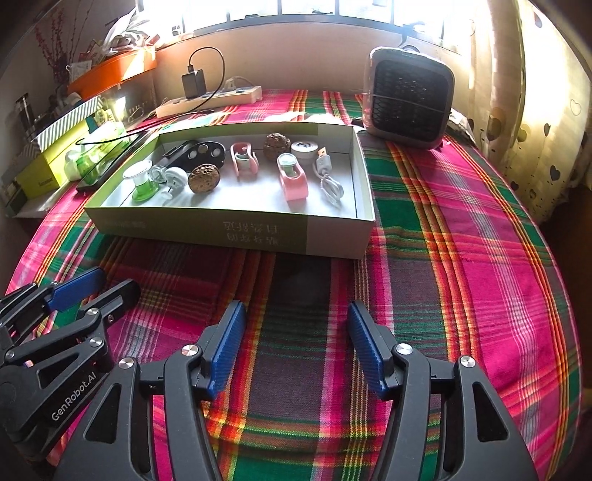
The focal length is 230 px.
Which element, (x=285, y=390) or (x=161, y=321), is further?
(x=161, y=321)

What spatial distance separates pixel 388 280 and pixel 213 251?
0.12 metres

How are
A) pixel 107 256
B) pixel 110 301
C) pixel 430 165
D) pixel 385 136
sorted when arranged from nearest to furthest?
pixel 110 301 → pixel 107 256 → pixel 430 165 → pixel 385 136

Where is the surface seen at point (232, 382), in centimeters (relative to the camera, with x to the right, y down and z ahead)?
(-3.2, 7.0, 10.1)

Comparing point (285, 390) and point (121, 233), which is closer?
point (285, 390)

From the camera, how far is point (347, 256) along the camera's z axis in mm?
144

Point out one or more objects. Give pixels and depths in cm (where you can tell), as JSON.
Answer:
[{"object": "heart-print curtain", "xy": [533, 122]}, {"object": "small grey desk fan", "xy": [407, 99], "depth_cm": 20.8}, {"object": "bright pink-and-green plaid cloth", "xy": [462, 229], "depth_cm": 16.5}]

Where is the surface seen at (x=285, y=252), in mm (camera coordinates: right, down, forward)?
(-6, 3, 153)

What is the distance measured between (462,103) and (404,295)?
0.64 metres

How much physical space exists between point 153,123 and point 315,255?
0.50 meters

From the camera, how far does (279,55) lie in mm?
420

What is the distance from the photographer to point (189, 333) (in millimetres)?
117

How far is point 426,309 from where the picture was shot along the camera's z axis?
0.12 meters

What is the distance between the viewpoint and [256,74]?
46.4cm

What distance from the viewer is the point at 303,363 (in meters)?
0.11

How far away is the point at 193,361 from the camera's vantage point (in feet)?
0.23

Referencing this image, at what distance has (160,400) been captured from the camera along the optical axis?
3.52 inches

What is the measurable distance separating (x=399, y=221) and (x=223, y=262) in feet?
0.45
